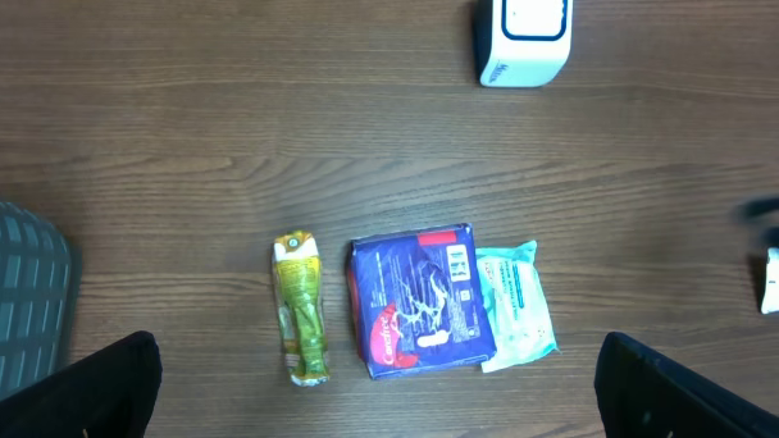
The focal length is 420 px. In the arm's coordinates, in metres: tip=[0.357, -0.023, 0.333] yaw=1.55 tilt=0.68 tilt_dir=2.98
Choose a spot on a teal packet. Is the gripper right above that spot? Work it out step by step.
Teal packet: at (515, 304)
Where the gripper would land: (330, 312)
Error right in the picture ≈ 0.184 m
Error up in the picture ≈ 0.011 m
Picture right, in the arm's axes = (cos(yaw), sin(yaw)) = (cos(1.55), sin(1.55)) = (0.021, 1.000)
Picture up, in the arm's axes = (-sin(yaw), cos(yaw)) = (-1.000, 0.021)
Move = error right · picture right + error up · picture up = 0.184 · (0.021, 1.000) + 0.011 · (-1.000, 0.021) = (-0.007, 0.184) m
Goal = tip + move = (0.357, -0.023) + (-0.007, 0.184) = (0.350, 0.161) m
Length of the move = √((-0.007)² + 0.184²) = 0.184 m
Lined up (within 0.02 m)? 0.184 ≥ 0.02, so no
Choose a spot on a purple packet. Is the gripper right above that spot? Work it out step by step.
Purple packet: at (418, 311)
Where the gripper would land: (330, 312)
Error right in the picture ≈ 0.078 m
Error up in the picture ≈ 0.003 m
Picture right, in the arm's axes = (cos(yaw), sin(yaw)) = (cos(1.55), sin(1.55)) = (0.021, 1.000)
Picture up, in the arm's axes = (-sin(yaw), cos(yaw)) = (-1.000, 0.021)
Move = error right · picture right + error up · picture up = 0.078 · (0.021, 1.000) + 0.003 · (-1.000, 0.021) = (-0.001, 0.078) m
Goal = tip + move = (0.357, -0.023) + (-0.001, 0.078) = (0.356, 0.055) m
Length of the move = √((-0.001)² + 0.078²) = 0.078 m
Lined up (within 0.02 m)? 0.078 ≥ 0.02, so no
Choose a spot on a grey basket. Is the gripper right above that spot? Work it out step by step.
Grey basket: at (19, 264)
Where the gripper would land: (330, 312)
Error right in the picture ≈ -0.239 m
Error up in the picture ≈ 0.034 m
Picture right, in the arm's axes = (cos(yaw), sin(yaw)) = (cos(1.55), sin(1.55)) = (0.021, 1.000)
Picture up, in the arm's axes = (-sin(yaw), cos(yaw)) = (-1.000, 0.021)
Move = error right · picture right + error up · picture up = -0.239 · (0.021, 1.000) + 0.034 · (-1.000, 0.021) = (-0.039, -0.238) m
Goal = tip + move = (0.357, -0.023) + (-0.039, -0.238) = (0.318, -0.261) m
Length of the move = √((-0.039)² + (-0.238)²) = 0.241 m
Lined up (within 0.02 m)? 0.241 ≥ 0.02, so no
